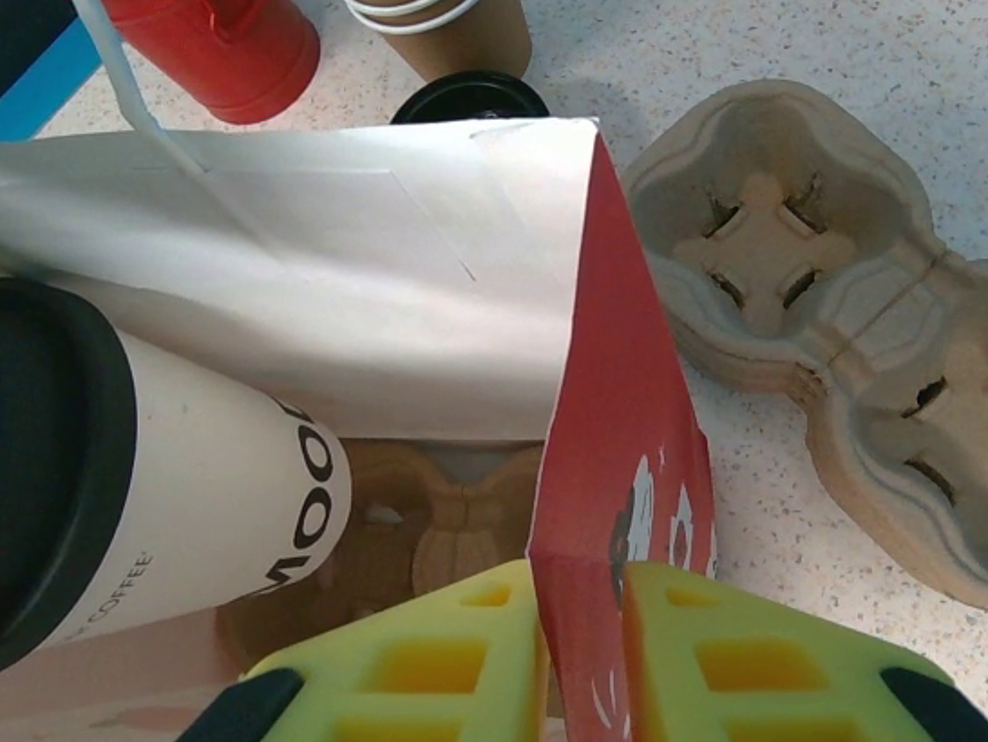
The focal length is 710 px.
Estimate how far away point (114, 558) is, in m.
0.150
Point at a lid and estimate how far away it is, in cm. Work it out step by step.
Position in the image: (62, 382)
Edge pixels: (64, 292), (64, 616)
Apparent size = 616 − 292 = 324 px
True size ≈ 6.8 cm
Depth = focal length × true size ÷ apparent size = 710 × 6.8 ÷ 324 = 14.9 cm
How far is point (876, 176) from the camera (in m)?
0.259
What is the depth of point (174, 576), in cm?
17.2
